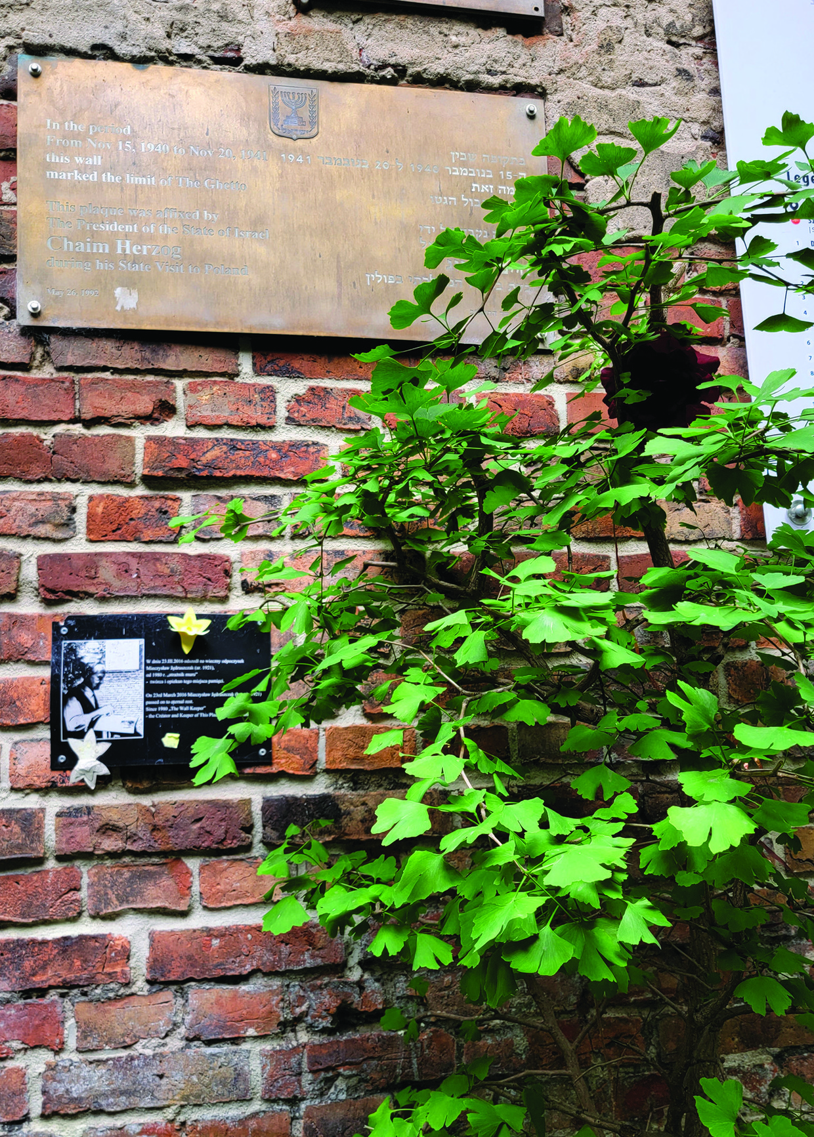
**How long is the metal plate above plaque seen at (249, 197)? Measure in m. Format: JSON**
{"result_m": 0.75}

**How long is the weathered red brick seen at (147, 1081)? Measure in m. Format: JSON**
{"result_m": 0.27}

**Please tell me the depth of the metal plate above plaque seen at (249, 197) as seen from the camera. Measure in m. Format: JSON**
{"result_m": 1.60}

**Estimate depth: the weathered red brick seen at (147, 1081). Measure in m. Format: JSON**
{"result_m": 1.44}

